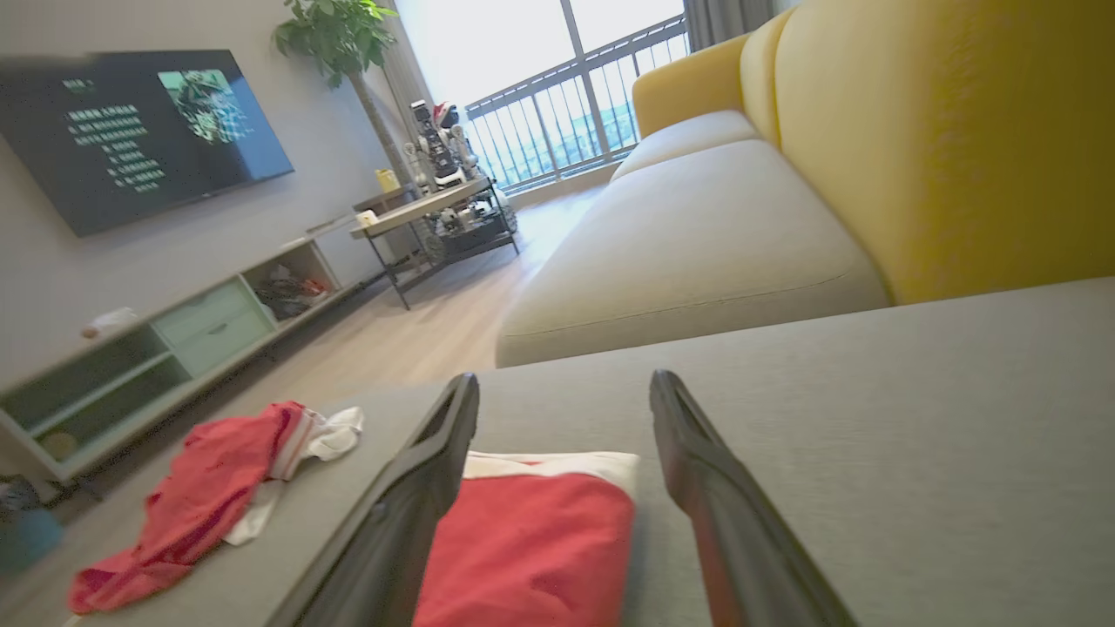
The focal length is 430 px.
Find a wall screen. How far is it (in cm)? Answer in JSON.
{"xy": [138, 131], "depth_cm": 185.6}
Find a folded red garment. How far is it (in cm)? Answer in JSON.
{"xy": [530, 549], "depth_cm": 18.5}
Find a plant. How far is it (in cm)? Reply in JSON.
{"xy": [334, 30], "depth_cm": 276.2}
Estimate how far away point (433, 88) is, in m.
3.50
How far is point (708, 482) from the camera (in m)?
0.07
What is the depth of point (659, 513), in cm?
24.0
